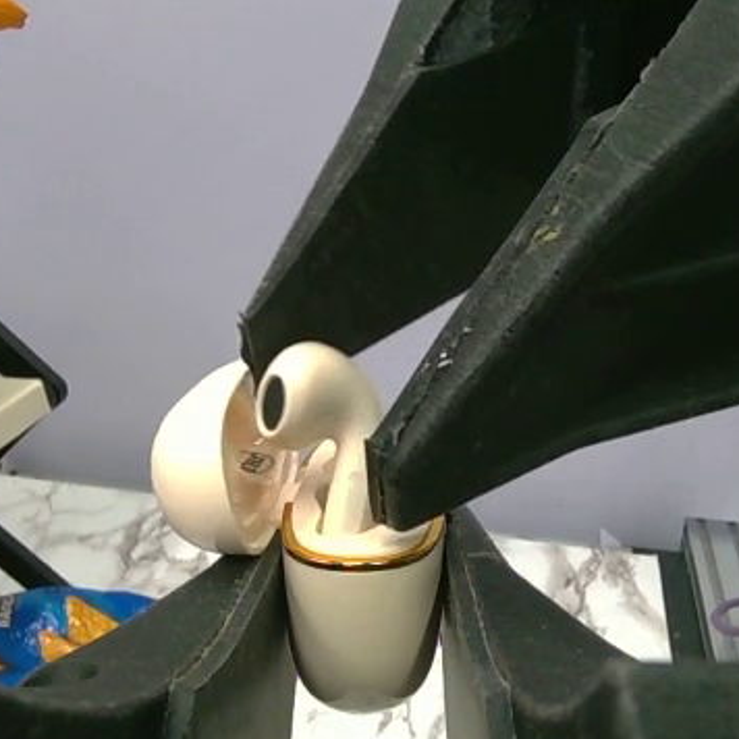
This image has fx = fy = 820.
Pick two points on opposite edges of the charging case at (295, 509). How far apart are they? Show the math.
Physical span ≈ 5.2 cm
Endpoints: (193, 387), (429, 669)
Span in the image = sqrt((429 - 193)^2 + (669 - 387)^2) = 368 px
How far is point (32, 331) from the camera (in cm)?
82.8
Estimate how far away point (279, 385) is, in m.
0.110
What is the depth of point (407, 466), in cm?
9.4
